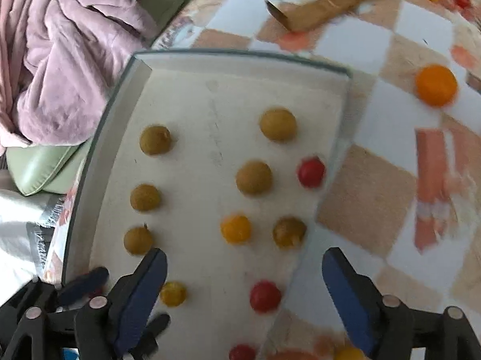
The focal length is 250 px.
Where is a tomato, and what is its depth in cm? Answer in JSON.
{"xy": [311, 169], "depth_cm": 16.1}
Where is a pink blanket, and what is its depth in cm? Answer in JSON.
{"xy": [71, 35], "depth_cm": 35.1}
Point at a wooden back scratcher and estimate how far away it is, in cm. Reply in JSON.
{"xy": [307, 17], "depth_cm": 19.7}
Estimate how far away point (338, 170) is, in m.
0.173
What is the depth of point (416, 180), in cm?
15.2
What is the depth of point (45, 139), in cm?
43.7
